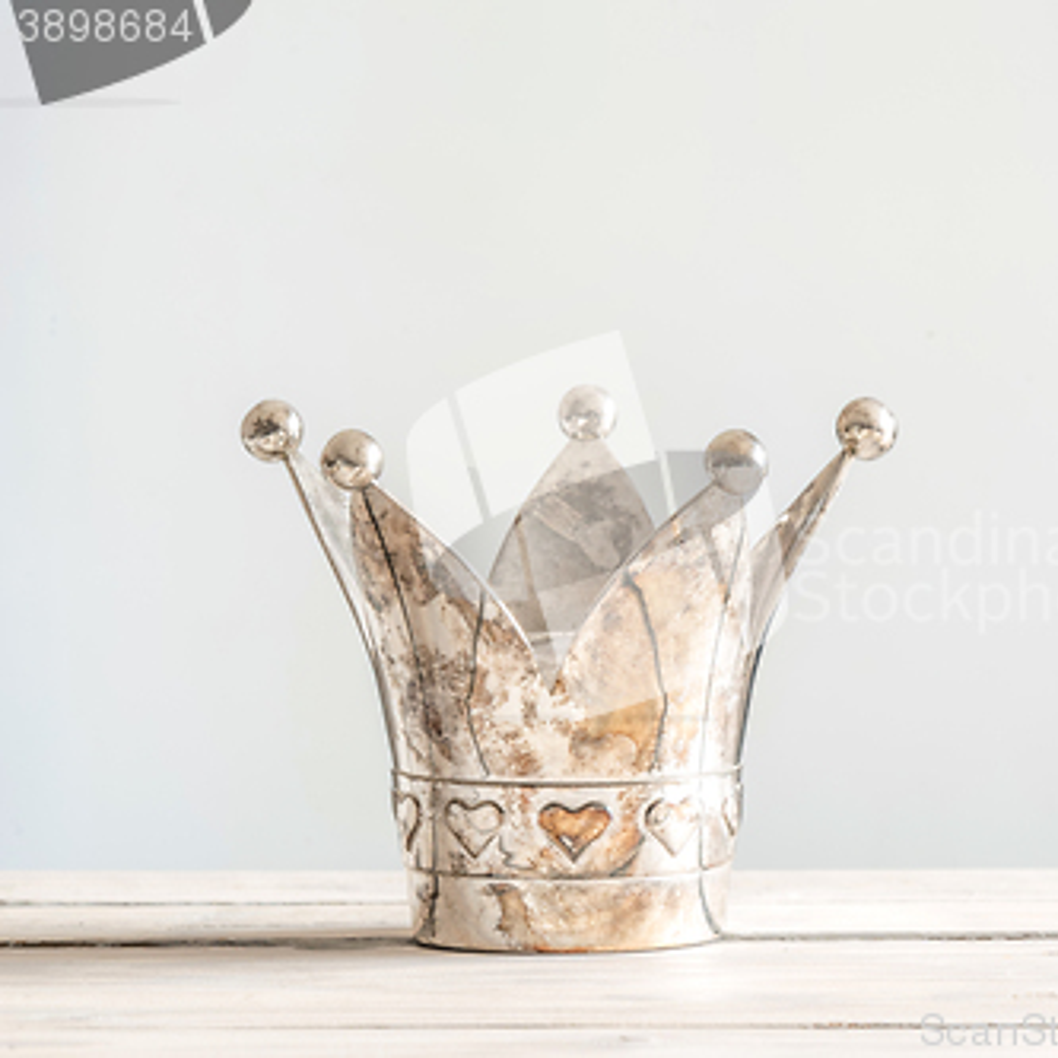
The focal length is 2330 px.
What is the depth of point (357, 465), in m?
0.45
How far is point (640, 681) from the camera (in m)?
0.46
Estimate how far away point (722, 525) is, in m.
0.47
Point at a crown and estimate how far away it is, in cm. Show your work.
Location: (567, 678)
Edge pixels: (567, 945), (573, 392)
Apparent size = √((573 - 567)² + (945 - 392)²) = 553 px
Actual size ≈ 11.0 cm
Depth = focal length · actual size / apparent size = 2330 · 11.0 / 553 = 46.3 cm
